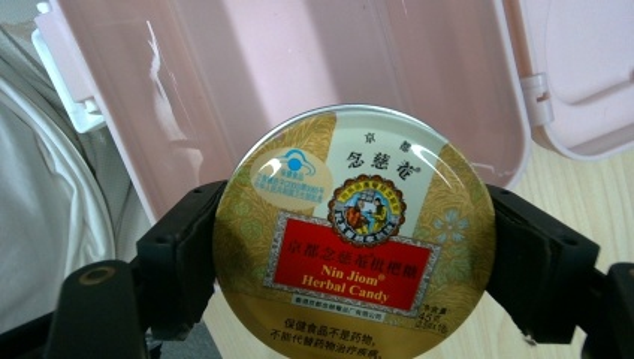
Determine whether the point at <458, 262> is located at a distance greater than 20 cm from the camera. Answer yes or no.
No

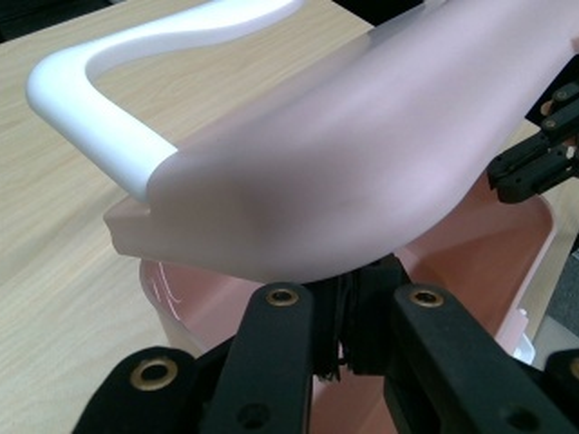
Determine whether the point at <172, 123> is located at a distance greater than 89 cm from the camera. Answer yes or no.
No

